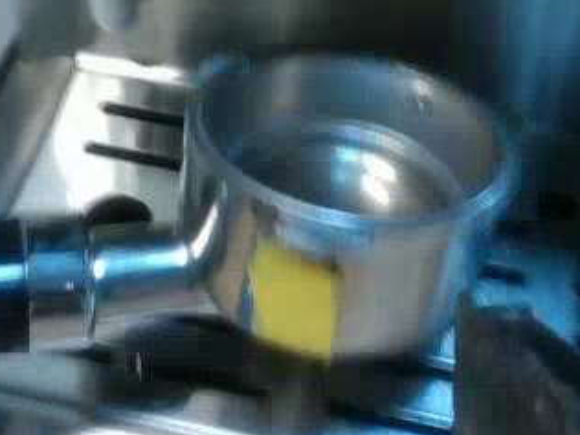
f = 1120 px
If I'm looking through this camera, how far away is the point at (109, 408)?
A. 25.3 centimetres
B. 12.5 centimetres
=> A
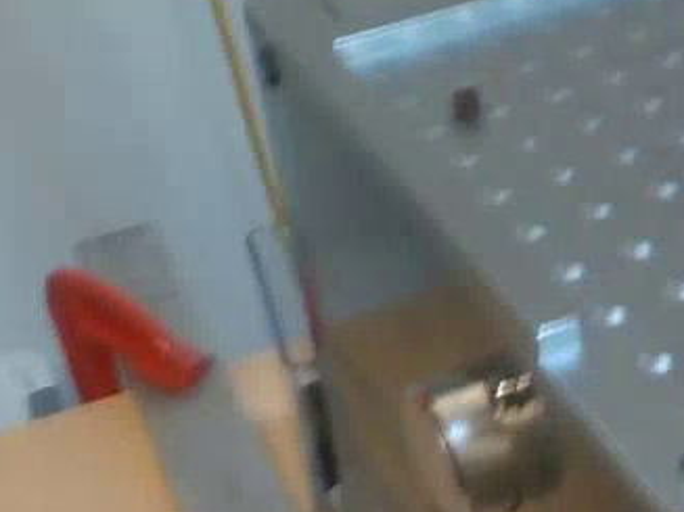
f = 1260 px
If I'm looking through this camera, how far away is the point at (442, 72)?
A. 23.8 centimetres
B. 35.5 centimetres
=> B
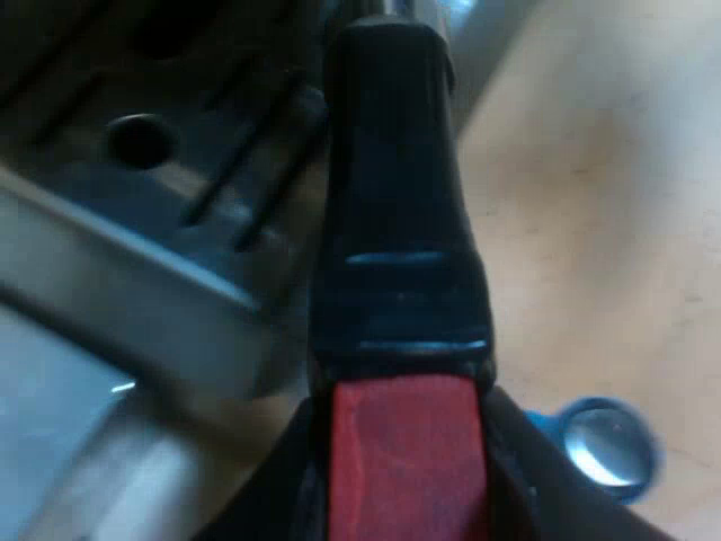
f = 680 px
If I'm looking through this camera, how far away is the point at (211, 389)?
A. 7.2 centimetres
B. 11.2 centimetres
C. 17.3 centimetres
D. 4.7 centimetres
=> C
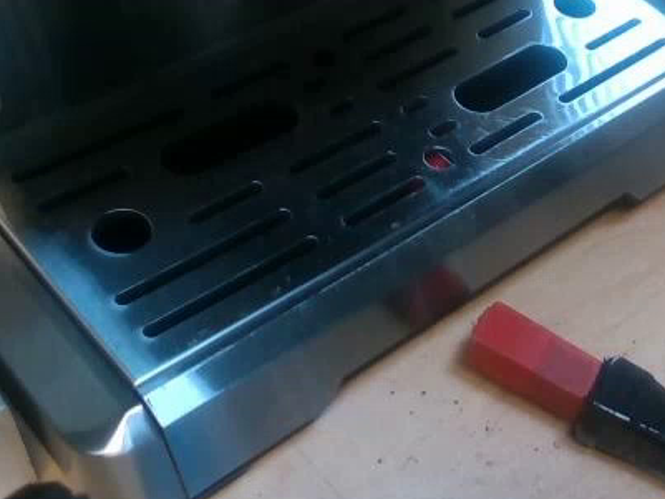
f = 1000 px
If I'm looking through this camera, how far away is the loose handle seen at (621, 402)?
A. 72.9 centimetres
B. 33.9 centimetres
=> B
